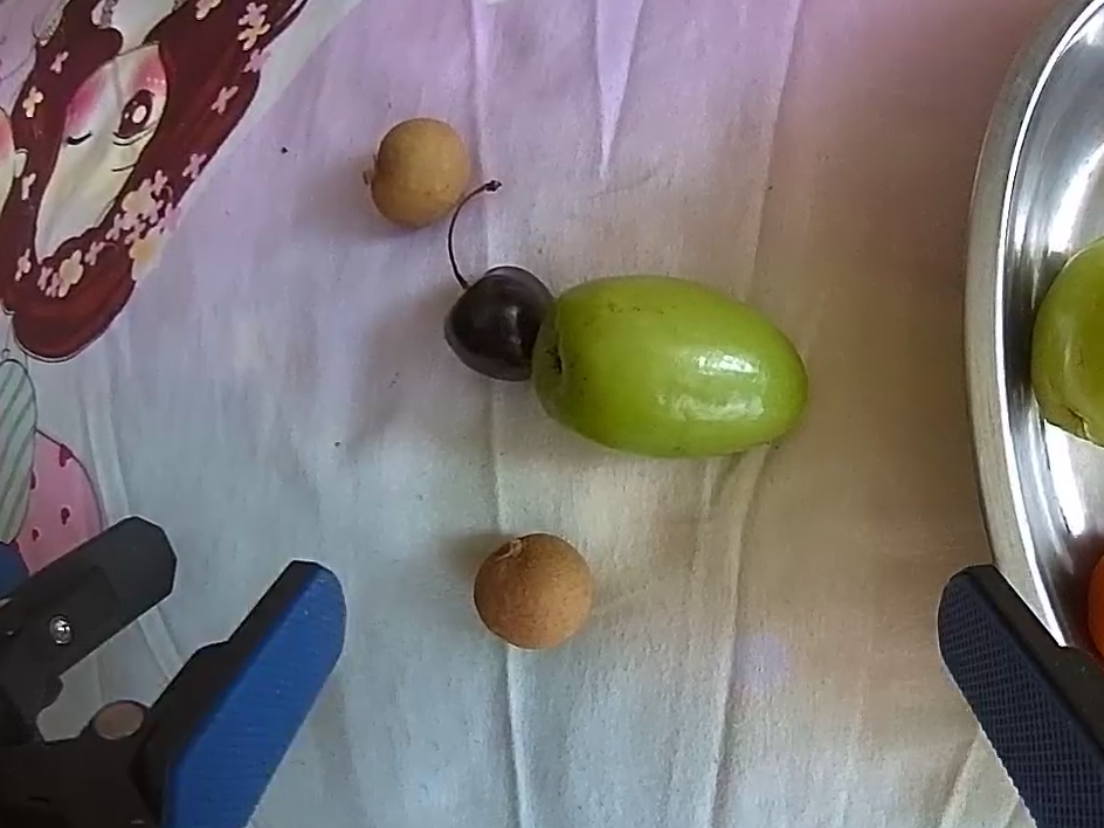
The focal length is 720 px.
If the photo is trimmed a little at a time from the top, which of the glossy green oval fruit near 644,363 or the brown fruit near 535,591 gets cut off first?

the glossy green oval fruit

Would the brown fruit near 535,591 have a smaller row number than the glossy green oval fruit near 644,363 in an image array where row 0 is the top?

no

